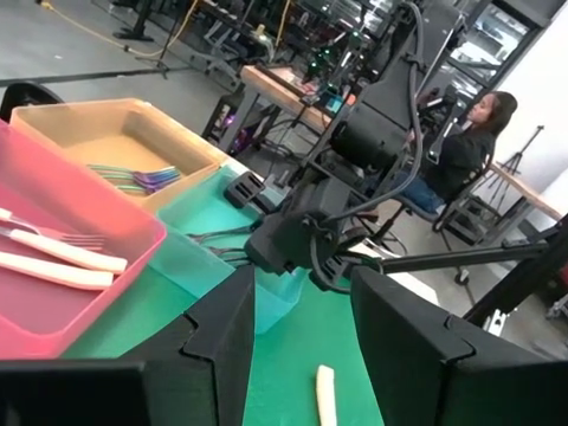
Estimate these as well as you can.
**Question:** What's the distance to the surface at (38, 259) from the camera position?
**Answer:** Its depth is about 0.347 m.

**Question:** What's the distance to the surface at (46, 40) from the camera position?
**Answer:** Its depth is about 2.944 m.

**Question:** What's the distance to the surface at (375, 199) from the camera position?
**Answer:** Its depth is about 0.362 m.

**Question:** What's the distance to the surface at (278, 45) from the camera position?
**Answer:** Its depth is about 4.520 m.

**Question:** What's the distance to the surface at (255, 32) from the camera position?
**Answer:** Its depth is about 4.094 m.

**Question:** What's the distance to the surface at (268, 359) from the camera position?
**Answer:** Its depth is about 0.422 m.

